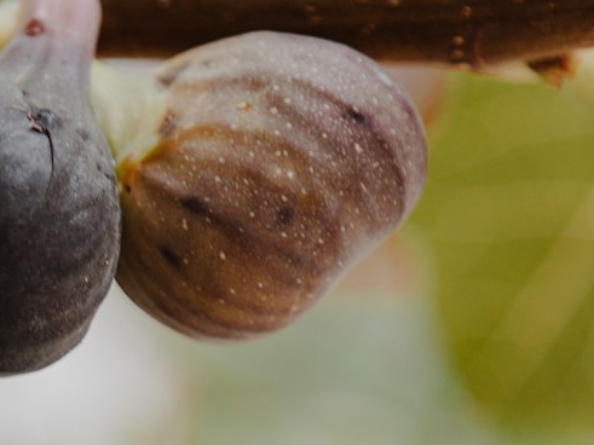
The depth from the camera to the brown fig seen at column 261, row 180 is 12 inches.
